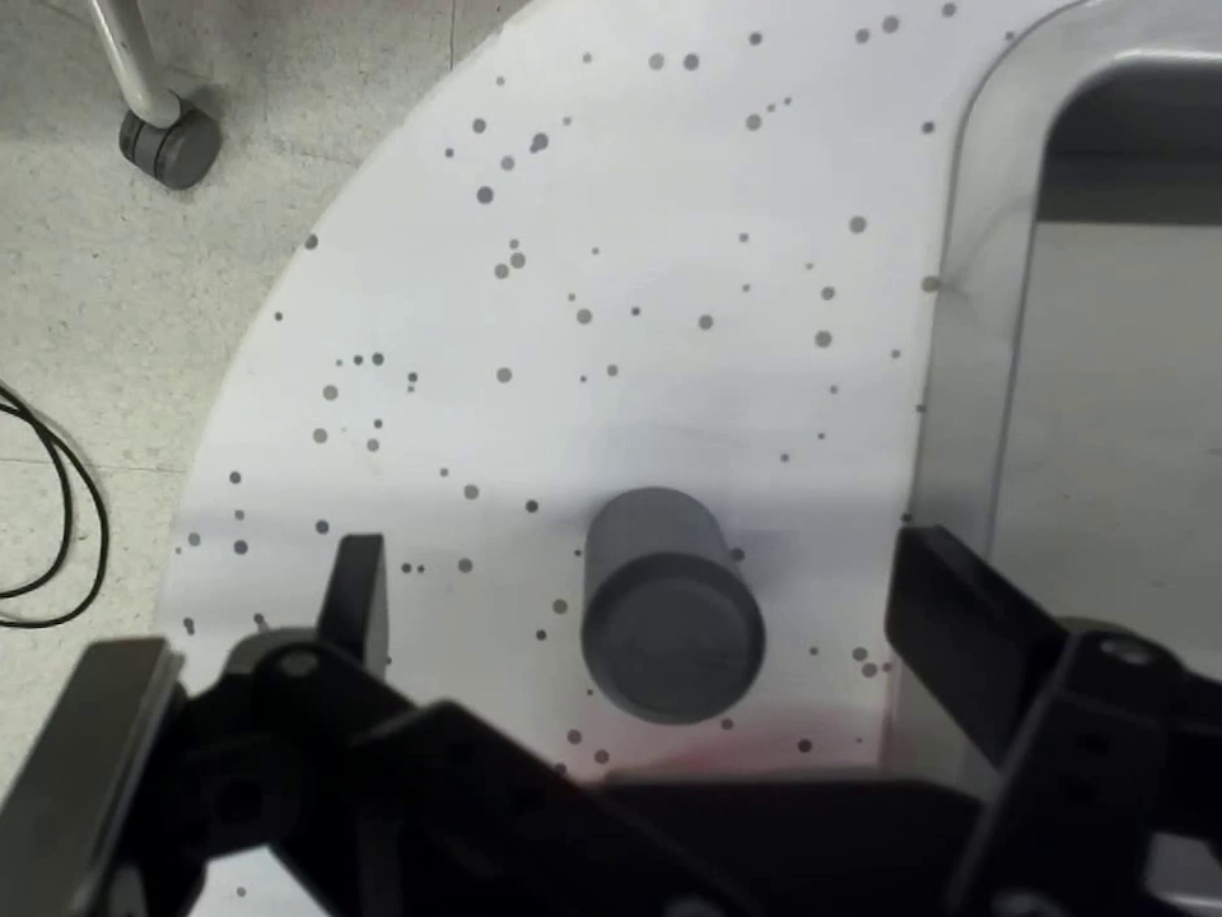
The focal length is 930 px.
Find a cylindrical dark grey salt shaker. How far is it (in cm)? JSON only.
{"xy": [674, 638], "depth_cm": 13.7}
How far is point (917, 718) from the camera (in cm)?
18.5
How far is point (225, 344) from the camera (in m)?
0.77
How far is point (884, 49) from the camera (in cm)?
17.1
